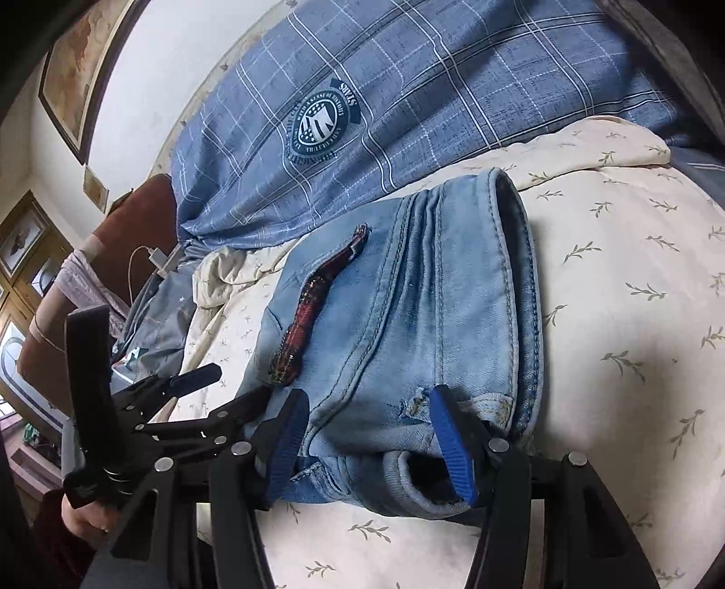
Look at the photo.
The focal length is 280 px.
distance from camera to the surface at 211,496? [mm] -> Its depth is about 51 millimetres.
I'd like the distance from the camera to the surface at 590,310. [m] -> About 0.112 metres from the camera.
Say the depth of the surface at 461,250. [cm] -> 13.9 centimetres or so.
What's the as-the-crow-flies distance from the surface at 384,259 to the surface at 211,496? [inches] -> Close to 5.8 inches.
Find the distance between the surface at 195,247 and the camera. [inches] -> Roughly 24.5 inches.
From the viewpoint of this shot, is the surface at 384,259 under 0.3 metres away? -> yes
